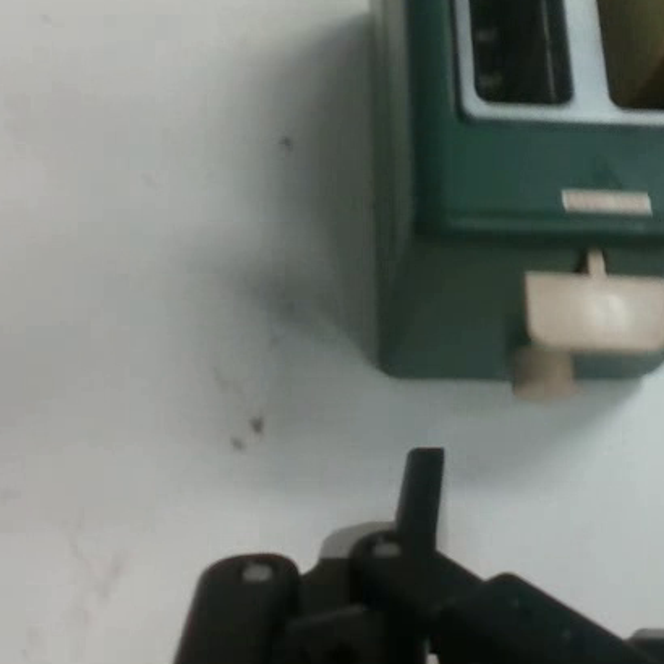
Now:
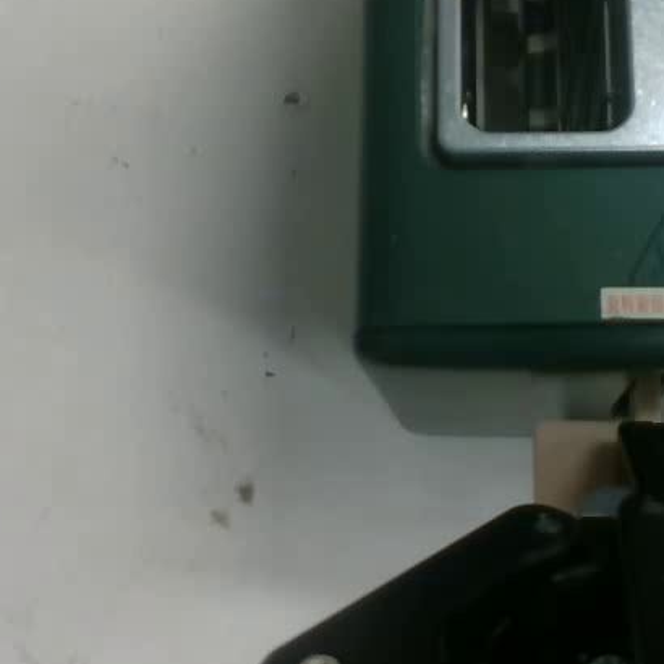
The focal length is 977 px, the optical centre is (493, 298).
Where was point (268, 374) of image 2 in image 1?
[272, 339]
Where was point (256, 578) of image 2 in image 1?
[267, 487]
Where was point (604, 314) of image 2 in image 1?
[565, 208]
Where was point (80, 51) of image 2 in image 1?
[118, 102]
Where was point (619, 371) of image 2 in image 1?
[572, 249]
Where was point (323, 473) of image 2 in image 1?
[317, 410]
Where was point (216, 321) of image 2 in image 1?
[230, 299]
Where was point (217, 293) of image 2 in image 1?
[230, 279]
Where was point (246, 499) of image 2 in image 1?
[258, 430]
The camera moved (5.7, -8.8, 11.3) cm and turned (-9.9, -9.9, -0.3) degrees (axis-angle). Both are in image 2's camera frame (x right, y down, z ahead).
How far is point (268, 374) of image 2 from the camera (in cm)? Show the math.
In image 1: (272, 339)
Lens distortion: small
Corrected for the turn = (272, 339) rotated by (9.9, 9.9, 0.3) degrees = (444, 169)
Parallax in y = 169 - 374 = -205 px
Pixels from centre = 169 - 298 = -129 px
Depth = (focal length * move down - pixels from centre * move ahead) / parallax = (977 * (-8.8) - (-129) * 11.3) / (-205) = (-8597.6 - (-1457.7)) / (-205) = -7139.9 / (-205) = 34.8 cm
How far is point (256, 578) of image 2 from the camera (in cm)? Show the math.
In image 1: (267, 487)
Lens distortion: small
Corrected for the turn = (267, 487) rotated by (9.9, 9.9, 0.3) degrees = (442, 312)
Parallax in y = 312 - 578 = -266 px
Pixels from centre = 312 - 298 = 14 px
Depth = (focal length * move down - pixels from centre * move ahead) / parallax = (977 * (-8.8) - 14 * 11.3) / (-266) = (-8597.6 - 158.2) / (-266) = -8755.8 / (-266) = 32.9 cm
